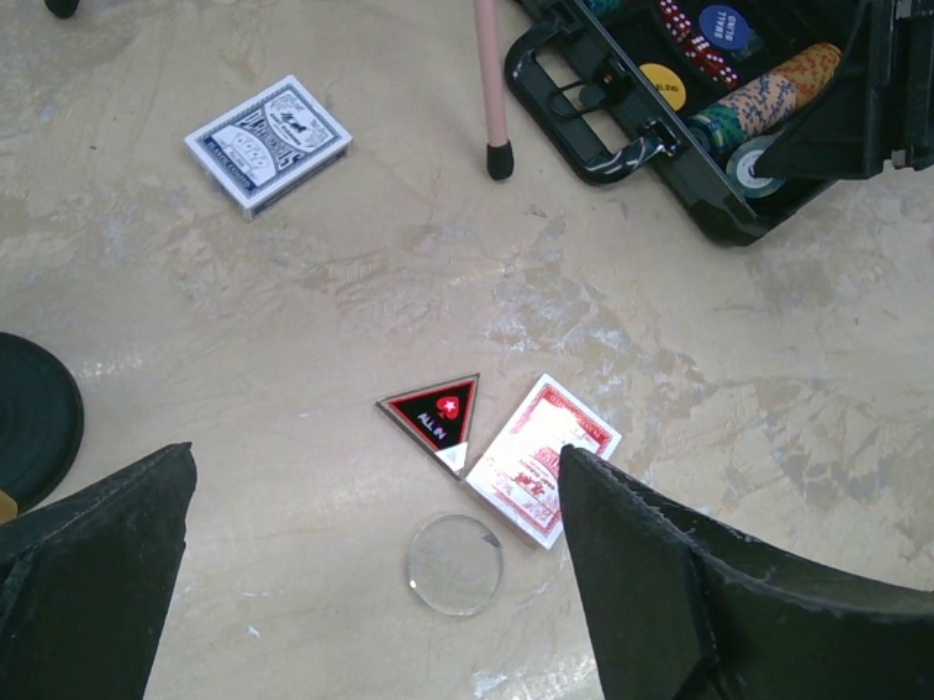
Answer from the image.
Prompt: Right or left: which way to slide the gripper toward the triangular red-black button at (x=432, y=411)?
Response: Right

